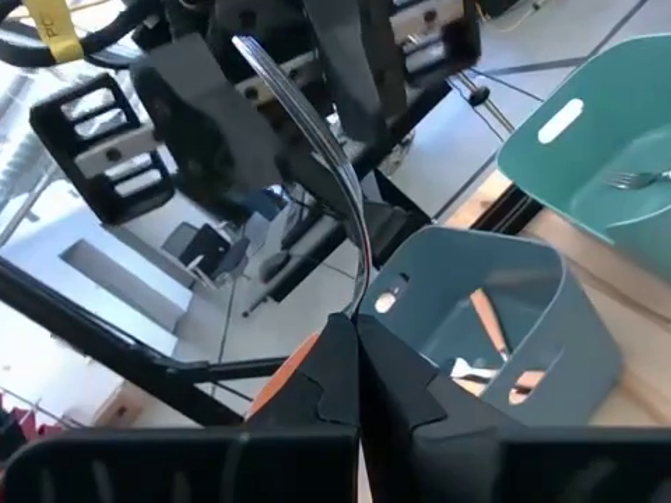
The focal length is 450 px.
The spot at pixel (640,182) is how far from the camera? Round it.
51 centimeters
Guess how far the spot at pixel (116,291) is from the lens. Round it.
502 centimeters
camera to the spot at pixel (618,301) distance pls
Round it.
44 centimeters
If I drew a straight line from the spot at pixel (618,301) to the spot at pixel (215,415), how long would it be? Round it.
52 centimeters
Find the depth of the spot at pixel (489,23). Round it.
443 centimeters
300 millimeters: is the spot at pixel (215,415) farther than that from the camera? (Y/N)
Y
